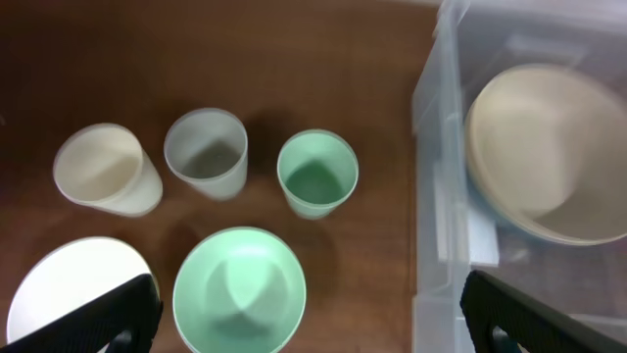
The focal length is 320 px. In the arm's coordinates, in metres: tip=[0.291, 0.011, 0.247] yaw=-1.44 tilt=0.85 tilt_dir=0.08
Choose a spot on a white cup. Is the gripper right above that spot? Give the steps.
White cup: at (206, 150)
Where the gripper would land: (297, 304)
Offset right in the image ≈ -0.109 m
Offset up in the image ≈ 0.161 m
Image right, in the arm's axes = (cos(yaw), sin(yaw)) = (cos(-1.44), sin(-1.44)) = (0.130, -0.991)
Image up, in the arm's axes = (-sin(yaw), cos(yaw)) = (0.991, 0.130)
Move = offset right · image right + offset up · image up = -0.109 · (0.130, -0.991) + 0.161 · (0.991, 0.130) = (0.145, 0.129) m
Target = tip + move = (0.291, 0.011) + (0.145, 0.129) = (0.436, 0.140) m
Distance to move = √(0.145² + 0.129²) = 0.194 m
Lined up (within 0.02 m)? 0.194 ≥ 0.02, so no
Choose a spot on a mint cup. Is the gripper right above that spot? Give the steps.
Mint cup: at (316, 166)
Where the gripper would land: (297, 304)
Offset right in the image ≈ 0.018 m
Offset up in the image ≈ 0.150 m
Image right, in the arm's axes = (cos(yaw), sin(yaw)) = (cos(-1.44), sin(-1.44)) = (0.130, -0.991)
Image up, in the arm's axes = (-sin(yaw), cos(yaw)) = (0.991, 0.130)
Move = offset right · image right + offset up · image up = 0.018 · (0.130, -0.991) + 0.150 · (0.991, 0.130) = (0.151, 0.002) m
Target = tip + move = (0.291, 0.011) + (0.151, 0.002) = (0.442, 0.013) m
Distance to move = √(0.151² + 0.002²) = 0.151 m
Lined up (within 0.02 m)? 0.151 ≥ 0.02, so no
